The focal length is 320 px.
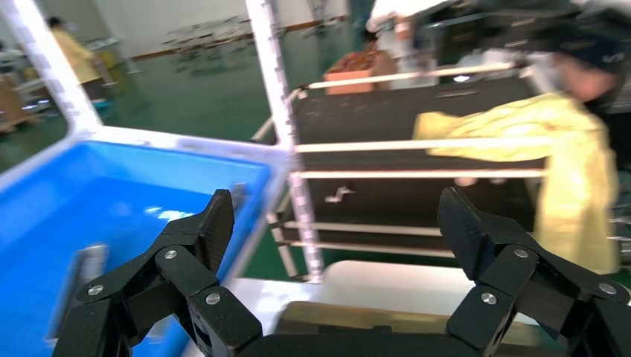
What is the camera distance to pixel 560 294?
3.72 inches

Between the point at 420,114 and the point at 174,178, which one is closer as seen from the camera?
the point at 174,178

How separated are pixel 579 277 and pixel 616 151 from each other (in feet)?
3.756

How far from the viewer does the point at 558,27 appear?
230mm

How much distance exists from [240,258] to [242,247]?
15 millimetres

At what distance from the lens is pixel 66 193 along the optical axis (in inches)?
21.98

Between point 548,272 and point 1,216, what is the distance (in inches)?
25.61

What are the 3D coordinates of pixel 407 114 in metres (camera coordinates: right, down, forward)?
(0.391, -0.294, 1.389)

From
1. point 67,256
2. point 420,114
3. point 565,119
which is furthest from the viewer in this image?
point 420,114

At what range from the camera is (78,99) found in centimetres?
71.0

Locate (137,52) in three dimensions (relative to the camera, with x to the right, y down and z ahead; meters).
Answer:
(-3.430, -2.496, 6.155)

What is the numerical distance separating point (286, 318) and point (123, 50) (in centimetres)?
709.9

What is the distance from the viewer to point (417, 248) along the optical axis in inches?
46.45

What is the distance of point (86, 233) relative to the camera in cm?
49.1

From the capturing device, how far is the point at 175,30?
590.7 centimetres

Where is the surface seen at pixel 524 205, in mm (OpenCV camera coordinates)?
(770, 86, 1186)

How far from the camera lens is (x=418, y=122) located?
4.048 ft

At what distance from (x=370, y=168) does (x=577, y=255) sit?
26.73 inches

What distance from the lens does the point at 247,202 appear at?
17.94 inches

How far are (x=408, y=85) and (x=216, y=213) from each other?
1.775m

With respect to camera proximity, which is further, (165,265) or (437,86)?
(437,86)

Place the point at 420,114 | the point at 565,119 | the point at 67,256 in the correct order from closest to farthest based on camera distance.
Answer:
the point at 67,256 → the point at 565,119 → the point at 420,114

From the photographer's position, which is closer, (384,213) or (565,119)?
(565,119)
